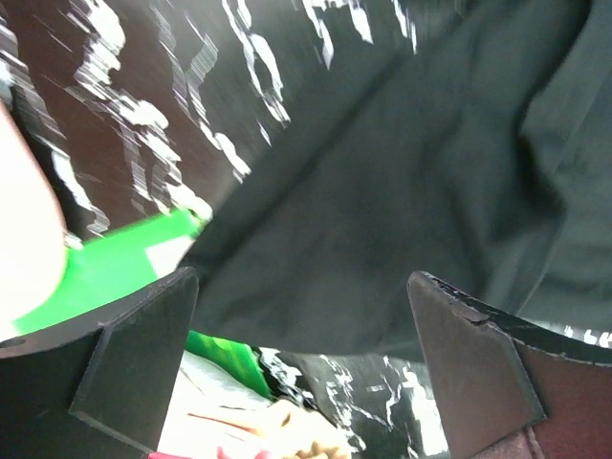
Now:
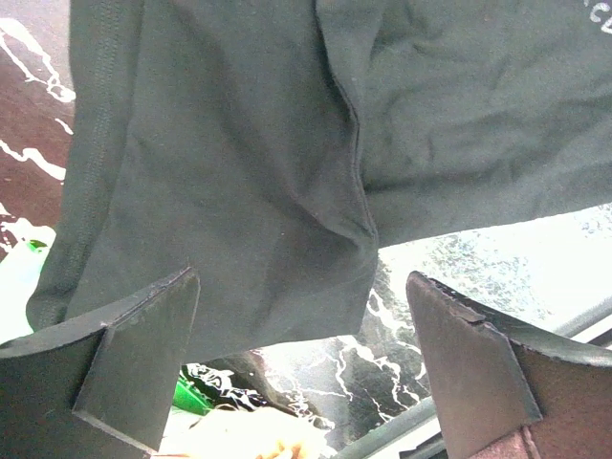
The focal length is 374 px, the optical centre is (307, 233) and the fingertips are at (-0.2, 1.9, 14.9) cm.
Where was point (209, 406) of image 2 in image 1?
[272, 395]
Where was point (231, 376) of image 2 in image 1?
[298, 376]
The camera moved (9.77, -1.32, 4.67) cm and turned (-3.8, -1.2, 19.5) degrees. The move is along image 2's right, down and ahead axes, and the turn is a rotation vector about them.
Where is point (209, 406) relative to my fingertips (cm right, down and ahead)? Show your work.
Same point in image 1: (272, 395)
Lens distortion: small
With the camera's turn undone = (272, 395) rotated by (3.8, 1.2, -19.5) degrees = (331, 368)
Shift in x = 331 - 209 = 122 px
Pixels from centre = 331 - 307 = 24 px
Depth = (focal length · move right - pixels from centre · move ahead) / shift = (374 · 9.77 - 24 · 4.67) / 122 = (3653.98 - 112.08) / 122 = 3541.9 / 122 = 29.0 cm
Right of the camera ≈ -7.6 cm
Down from the camera ≈ 13.6 cm
From the fingertips = (right, down, depth) - fingertips = (-7.6, 13.6, 29.0) - (-0.2, 1.9, 14.9) = (-7.4, 11.7, 14.1) cm
Is that point where the fingertips would close? no
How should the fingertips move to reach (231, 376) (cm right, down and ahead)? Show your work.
Same point in image 1: (298, 376)
Lens distortion: small
With the camera's turn undone = (298, 376) rotated by (3.8, 1.2, -19.5) degrees = (349, 342)
Shift in x = 349 - 231 = 118 px
Pixels from centre = 349 - 307 = 42 px
Depth = (focal length · move right - pixels from centre · move ahead) / shift = (374 · 9.77 - 42 · 4.67) / 118 = (3653.98 - 196.14) / 118 = 3457.84 / 118 = 29.3 cm
Right of the camera = (x - centre x) · depth / focal length = (231 - 307) · 29.3 / 374 = -6.0 cm
Down from the camera = (y - centre y) · depth / focal length = (376 - 233) · 29.3 / 374 = 11.2 cm
From the fingertips = (right, down, depth) - fingertips = (-6.0, 11.2, 29.3) - (-0.2, 1.9, 14.9) = (-5.8, 9.3, 14.4) cm
Is that point where the fingertips would close? no
